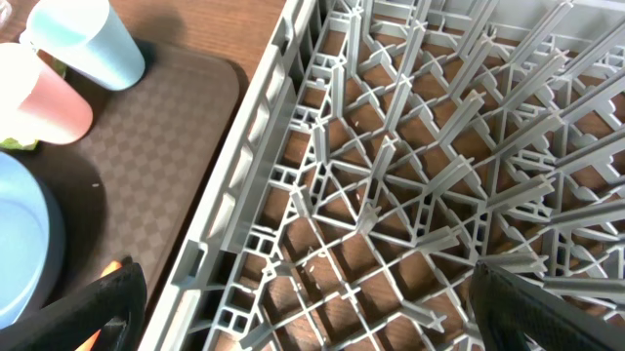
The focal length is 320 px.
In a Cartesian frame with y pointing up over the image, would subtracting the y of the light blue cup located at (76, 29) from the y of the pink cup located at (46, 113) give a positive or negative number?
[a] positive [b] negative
b
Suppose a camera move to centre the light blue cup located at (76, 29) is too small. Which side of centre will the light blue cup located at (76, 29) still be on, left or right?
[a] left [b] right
a
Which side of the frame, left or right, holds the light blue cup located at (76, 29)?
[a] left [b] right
a
